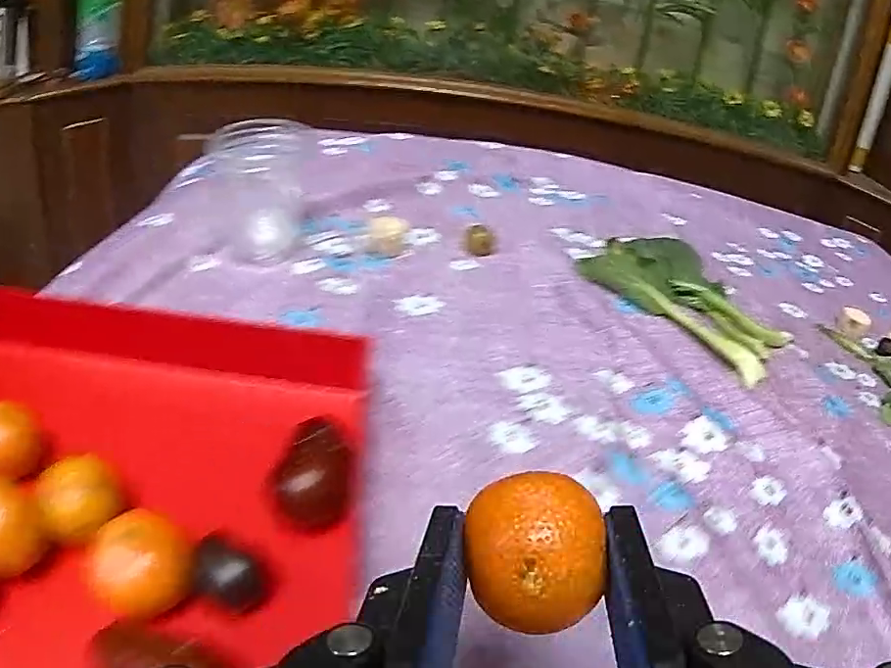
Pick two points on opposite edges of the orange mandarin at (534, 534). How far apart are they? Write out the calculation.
True size: about 3.2 cm
Opposite edges: (534, 471), (534, 635)
Size in the image = 635 - 471 = 164 px
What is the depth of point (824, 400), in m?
0.373
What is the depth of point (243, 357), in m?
0.268
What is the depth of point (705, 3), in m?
1.239
